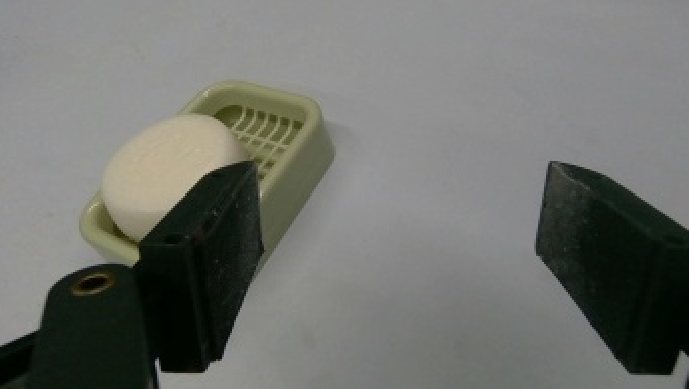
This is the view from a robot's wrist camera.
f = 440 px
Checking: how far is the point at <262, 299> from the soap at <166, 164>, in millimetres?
76
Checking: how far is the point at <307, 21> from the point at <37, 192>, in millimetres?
226
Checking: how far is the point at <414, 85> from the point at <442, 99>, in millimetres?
24
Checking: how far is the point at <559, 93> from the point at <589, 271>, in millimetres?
209
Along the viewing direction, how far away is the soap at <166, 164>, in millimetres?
200
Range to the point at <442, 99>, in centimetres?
27.1
